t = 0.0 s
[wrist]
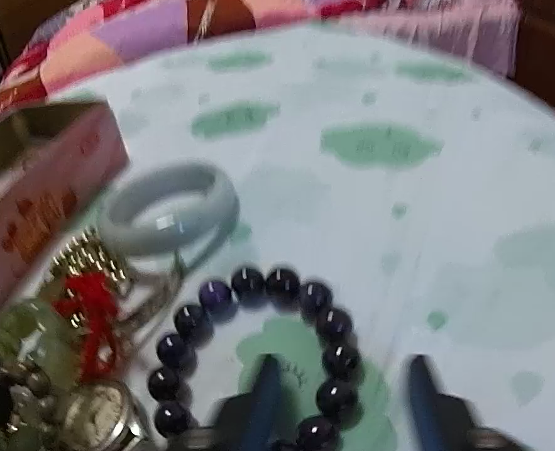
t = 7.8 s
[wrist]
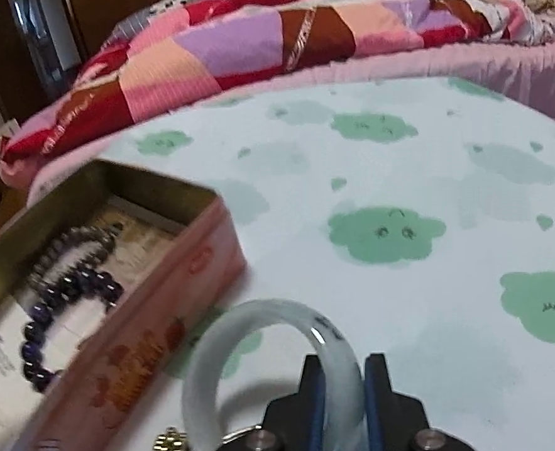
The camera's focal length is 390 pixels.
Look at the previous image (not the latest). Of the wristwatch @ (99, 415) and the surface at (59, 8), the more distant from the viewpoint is the surface at (59, 8).
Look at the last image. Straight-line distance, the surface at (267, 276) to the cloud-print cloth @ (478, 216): 12.5 cm.
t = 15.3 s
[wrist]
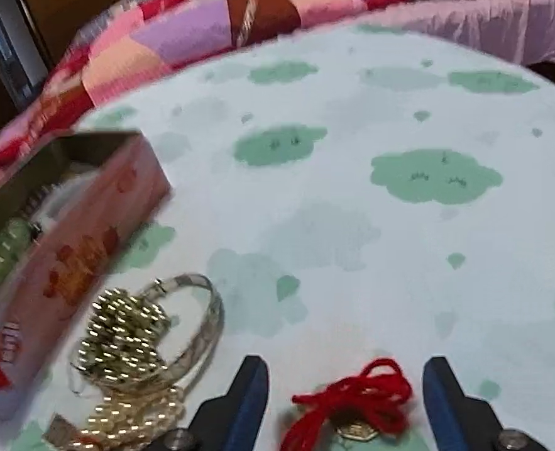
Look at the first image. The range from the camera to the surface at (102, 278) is 15.0 cm.
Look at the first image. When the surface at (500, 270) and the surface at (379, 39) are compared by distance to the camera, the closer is the surface at (500, 270).
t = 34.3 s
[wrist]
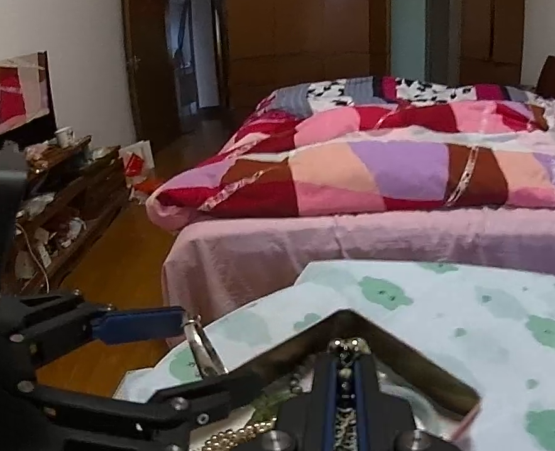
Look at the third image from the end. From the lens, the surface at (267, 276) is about 20.6 cm away.
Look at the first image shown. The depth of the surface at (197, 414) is 11.9 cm.
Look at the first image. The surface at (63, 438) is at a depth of 9.9 cm.
